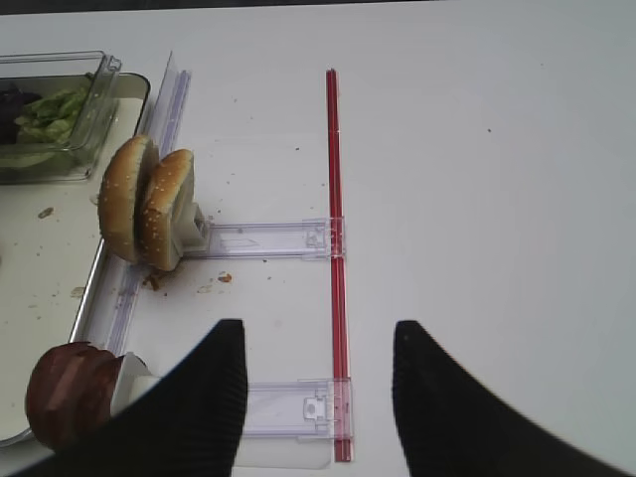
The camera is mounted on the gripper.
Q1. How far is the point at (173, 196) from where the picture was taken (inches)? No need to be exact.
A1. 12 inches

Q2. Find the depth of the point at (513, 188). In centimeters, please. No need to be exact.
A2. 41 centimeters

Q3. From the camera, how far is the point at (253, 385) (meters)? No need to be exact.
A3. 0.31 meters

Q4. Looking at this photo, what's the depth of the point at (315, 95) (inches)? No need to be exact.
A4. 19 inches

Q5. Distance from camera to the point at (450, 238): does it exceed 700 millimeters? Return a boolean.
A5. False

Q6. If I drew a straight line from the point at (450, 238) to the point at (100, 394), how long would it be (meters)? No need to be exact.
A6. 0.26 meters

